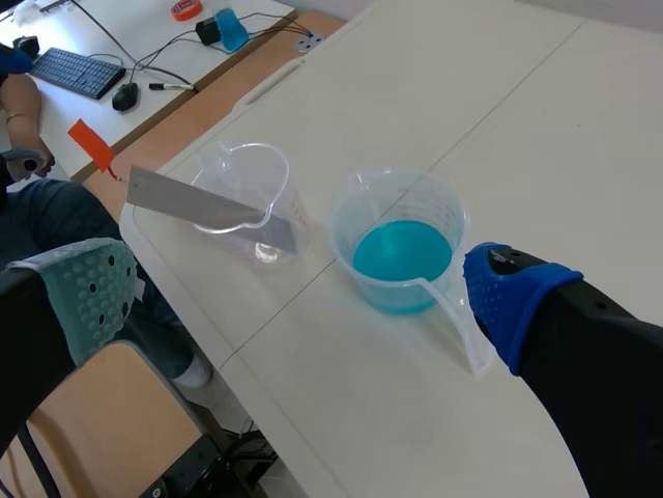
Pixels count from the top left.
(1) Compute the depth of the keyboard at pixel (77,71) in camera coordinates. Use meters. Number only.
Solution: 1.14
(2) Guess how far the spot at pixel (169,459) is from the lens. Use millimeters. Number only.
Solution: 526
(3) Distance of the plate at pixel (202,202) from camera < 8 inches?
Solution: No.
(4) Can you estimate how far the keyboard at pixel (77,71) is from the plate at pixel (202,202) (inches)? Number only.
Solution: 44
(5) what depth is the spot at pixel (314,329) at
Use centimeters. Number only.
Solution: 35
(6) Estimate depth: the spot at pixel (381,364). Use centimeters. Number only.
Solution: 32
